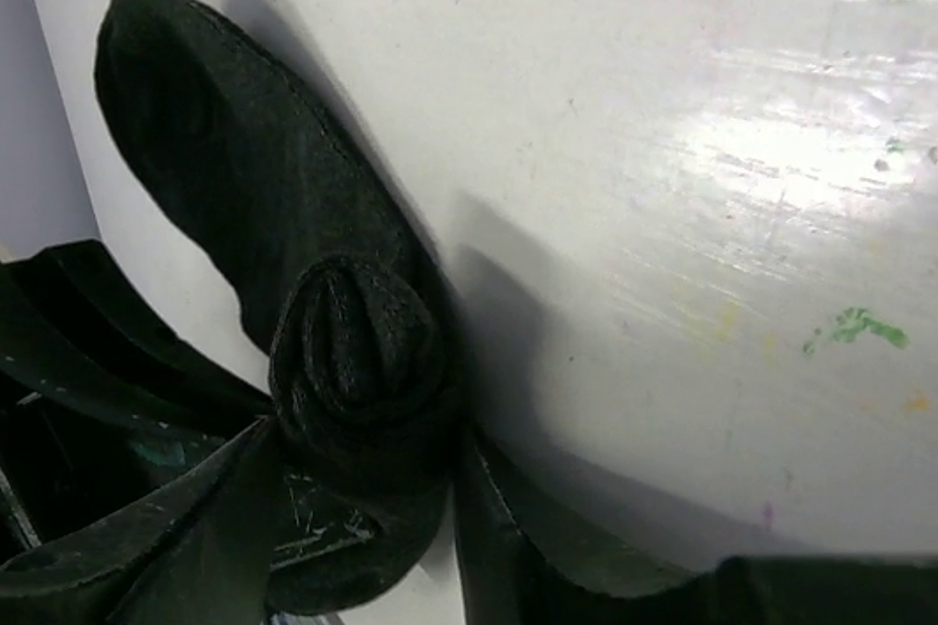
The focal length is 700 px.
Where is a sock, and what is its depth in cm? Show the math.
Position in the image: (225, 135)
Opposite edges: (208, 8), (401, 576)
Span in pixels = sqrt((401 - 208)**2 + (576 - 8)**2) = 600 px
Actual span ~ 14.5 cm
Distance from the camera = focal length * actual span / span in pixels = 700 * 14.5 / 600 = 16.9 cm
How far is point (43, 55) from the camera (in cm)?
54.7
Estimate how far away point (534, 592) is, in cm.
6.6
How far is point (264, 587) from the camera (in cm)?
12.6
